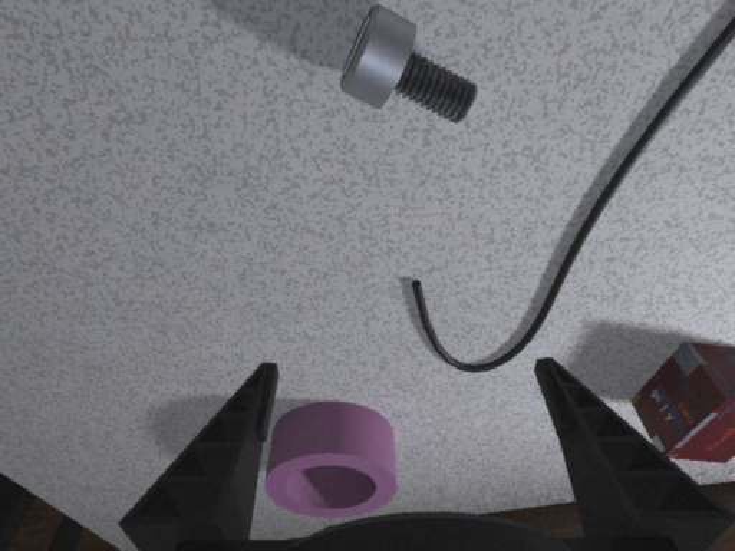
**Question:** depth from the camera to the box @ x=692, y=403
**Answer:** 0.337 meters

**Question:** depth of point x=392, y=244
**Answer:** 0.293 meters

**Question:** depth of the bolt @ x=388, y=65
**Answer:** 0.189 meters

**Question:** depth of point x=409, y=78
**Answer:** 0.204 meters

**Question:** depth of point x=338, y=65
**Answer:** 0.225 meters

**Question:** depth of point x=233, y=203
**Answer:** 0.272 meters

